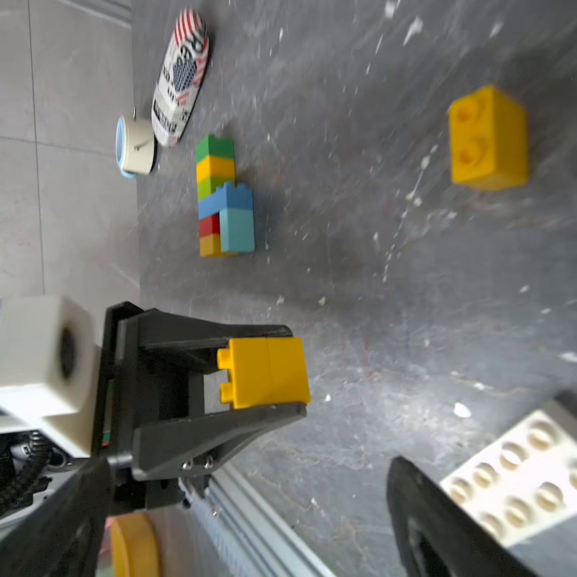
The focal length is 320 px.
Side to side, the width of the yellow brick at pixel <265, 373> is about 4.1 centimeters.
